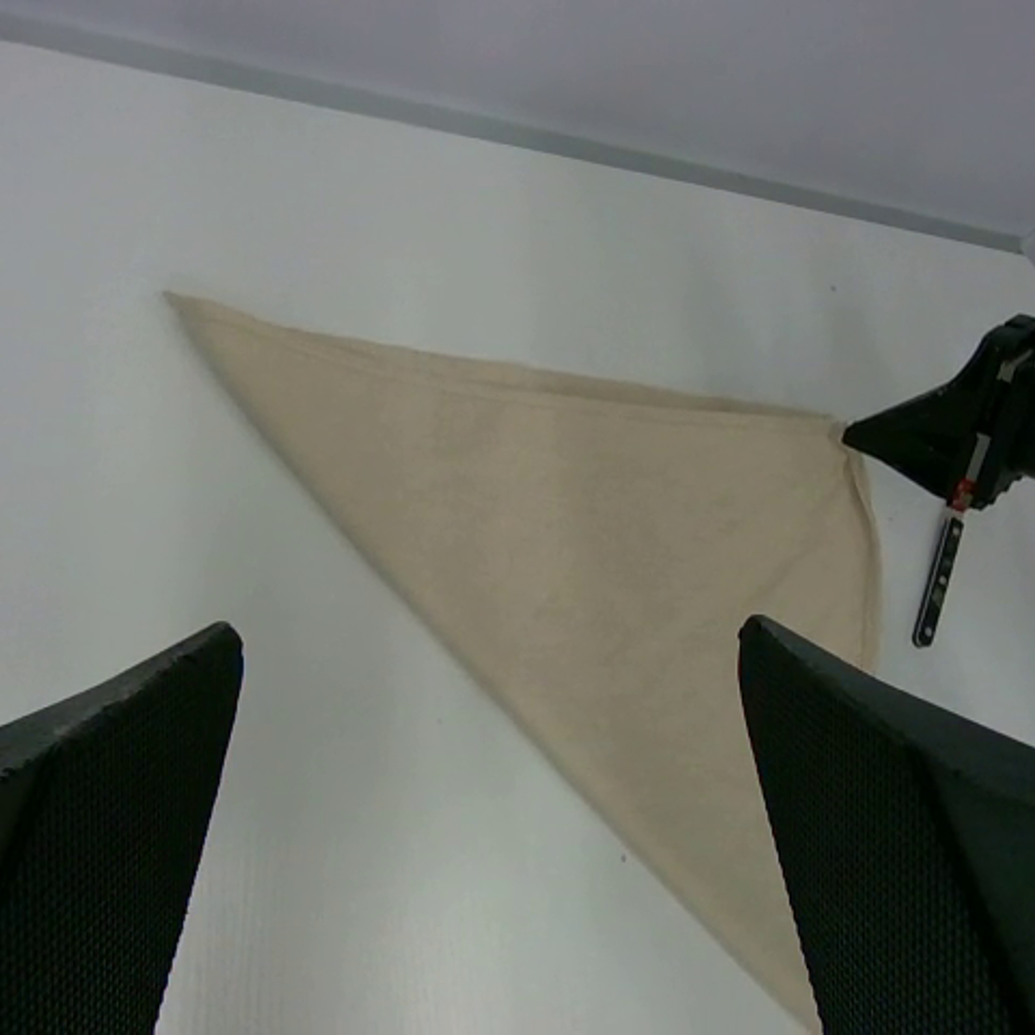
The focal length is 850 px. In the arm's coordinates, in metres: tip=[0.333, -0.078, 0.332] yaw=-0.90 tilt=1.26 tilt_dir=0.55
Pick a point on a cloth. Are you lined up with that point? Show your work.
Cloth: pixel (587, 533)
Spot straight below the gripper: (258, 767)
Error right in the picture ~ 0.193 m
Error up in the picture ~ 0.151 m
Picture right, in the arm's axes = (cos(yaw), sin(yaw)) = (cos(-0.90), sin(-0.90)) = (0.622, -0.783)
Picture up, in the arm's axes = (-sin(yaw), cos(yaw)) = (0.783, 0.622)
Move = error right * picture right + error up * picture up = 0.193 * (0.622, -0.783) + 0.151 * (0.783, 0.622) = (0.238, -0.057) m
Goal = tip + move = (0.333, -0.078) + (0.238, -0.057) = (0.571, -0.135) m
Distance to move = sqrt(0.238**2 + (-0.057)**2) = 0.245 m
Lined up (within 0.02 m)? 0.245 >= 0.02, so no
